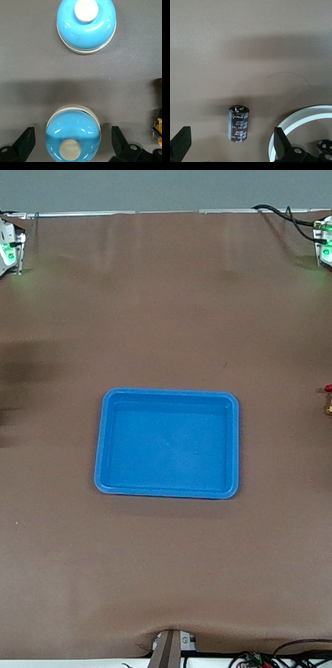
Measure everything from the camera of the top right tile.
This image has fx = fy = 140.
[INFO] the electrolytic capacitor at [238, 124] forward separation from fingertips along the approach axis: 33 millimetres
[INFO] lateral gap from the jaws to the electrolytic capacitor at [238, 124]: right: 6 millimetres
